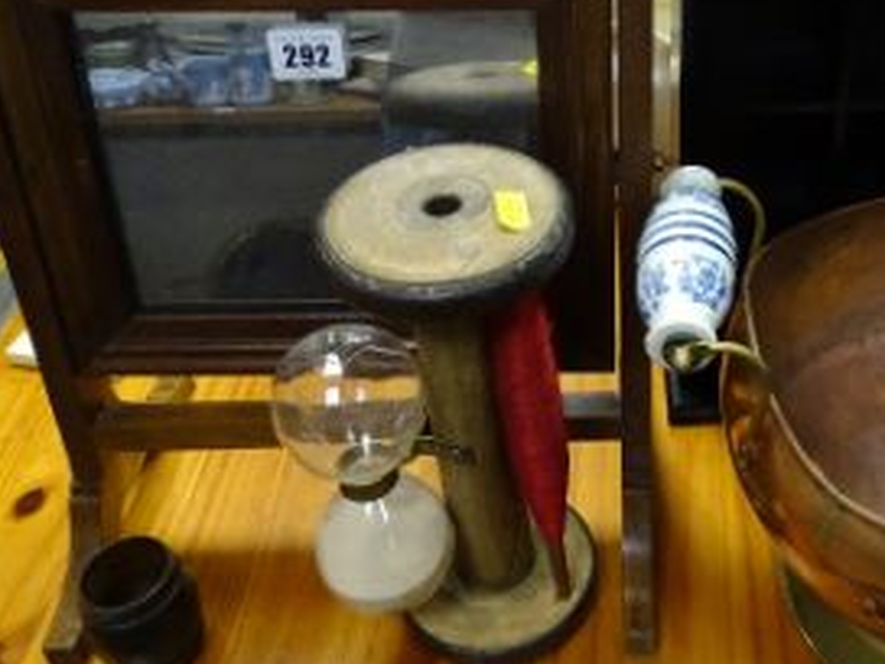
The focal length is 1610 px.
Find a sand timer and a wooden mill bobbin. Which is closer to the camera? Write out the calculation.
Sand timer: pixel (366, 463), depth: about 73.7 cm
Wooden mill bobbin: pixel (444, 294), depth: about 66.8 cm
Compare the depths: 66.8 < 73.7
Answer: wooden mill bobbin
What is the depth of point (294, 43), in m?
0.761
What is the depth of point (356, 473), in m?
0.736
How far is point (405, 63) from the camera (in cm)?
77.4
